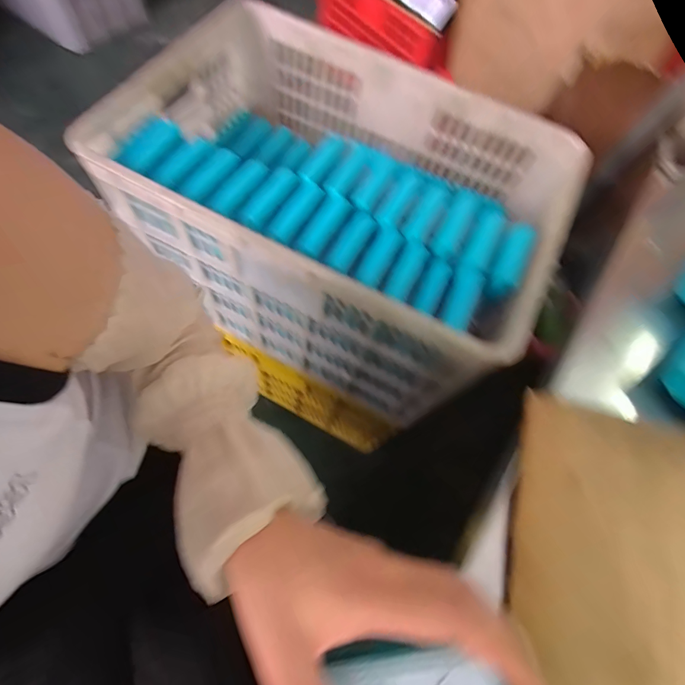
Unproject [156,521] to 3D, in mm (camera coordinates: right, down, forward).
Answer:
(-188, 180, 360)

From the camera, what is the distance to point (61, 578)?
1.057 ft

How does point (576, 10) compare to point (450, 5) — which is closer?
point (576, 10)

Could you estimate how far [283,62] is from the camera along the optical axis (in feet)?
2.23

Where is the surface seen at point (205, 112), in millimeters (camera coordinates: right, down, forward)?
(-241, -401, 646)

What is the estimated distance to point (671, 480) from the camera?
0.32 metres

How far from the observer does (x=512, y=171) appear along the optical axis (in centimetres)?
64.1

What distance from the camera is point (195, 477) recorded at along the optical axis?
22.1 cm

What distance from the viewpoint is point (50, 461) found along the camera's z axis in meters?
0.18

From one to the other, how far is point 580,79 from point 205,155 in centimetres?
103.1

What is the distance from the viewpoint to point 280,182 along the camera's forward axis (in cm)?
50.4

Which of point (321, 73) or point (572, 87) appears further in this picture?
point (572, 87)

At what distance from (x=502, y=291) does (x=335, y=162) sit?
29.1cm

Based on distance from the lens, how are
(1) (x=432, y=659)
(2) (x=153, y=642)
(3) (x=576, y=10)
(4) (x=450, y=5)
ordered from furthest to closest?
1. (4) (x=450, y=5)
2. (3) (x=576, y=10)
3. (2) (x=153, y=642)
4. (1) (x=432, y=659)

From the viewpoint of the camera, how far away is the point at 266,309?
1.964ft

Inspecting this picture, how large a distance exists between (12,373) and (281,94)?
768 millimetres

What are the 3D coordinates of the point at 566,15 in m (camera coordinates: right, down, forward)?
(0.557, -0.819, 0.979)

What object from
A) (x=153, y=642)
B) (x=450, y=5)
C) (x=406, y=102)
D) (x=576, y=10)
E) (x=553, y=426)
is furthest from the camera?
(x=450, y=5)

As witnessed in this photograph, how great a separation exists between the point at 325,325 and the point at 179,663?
41.6cm

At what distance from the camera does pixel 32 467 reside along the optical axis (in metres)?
0.17

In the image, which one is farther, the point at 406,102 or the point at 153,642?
the point at 406,102

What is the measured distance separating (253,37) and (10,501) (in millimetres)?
744

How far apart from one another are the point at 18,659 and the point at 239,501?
355 mm
